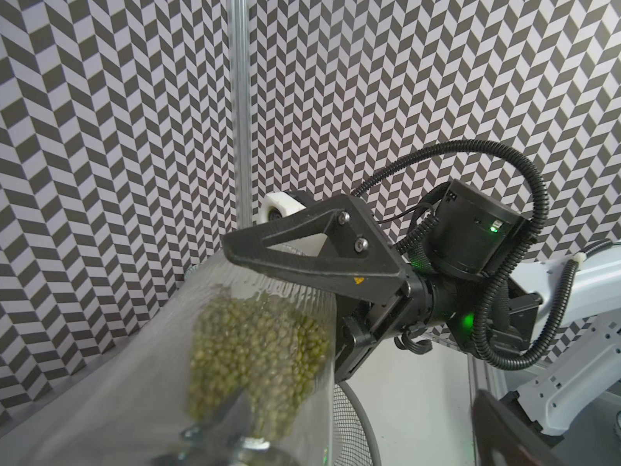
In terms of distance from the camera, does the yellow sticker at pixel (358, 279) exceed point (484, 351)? No
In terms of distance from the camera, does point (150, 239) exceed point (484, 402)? Yes
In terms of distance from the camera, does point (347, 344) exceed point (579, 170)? No
